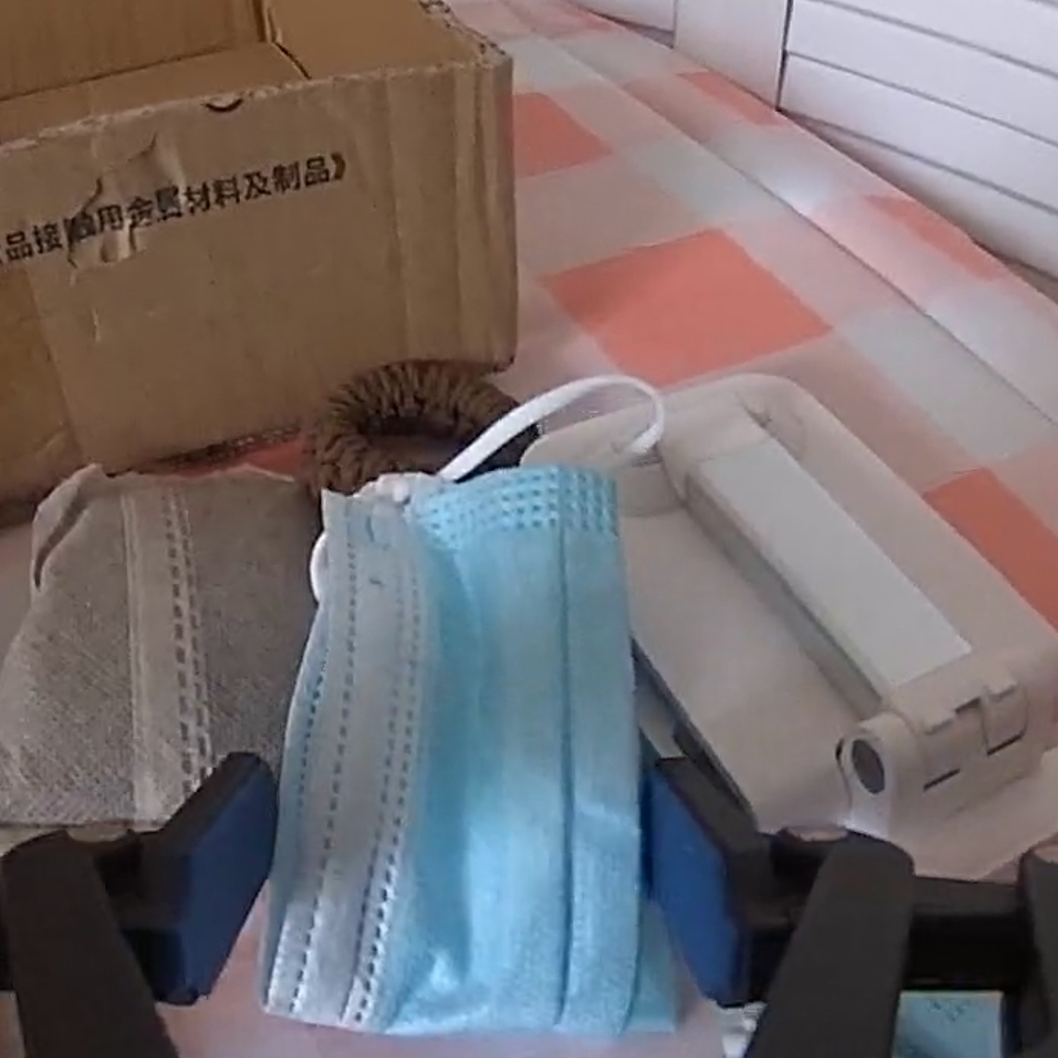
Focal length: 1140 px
The blue face mask at (462, 832) is approximately 0.05 m in width.
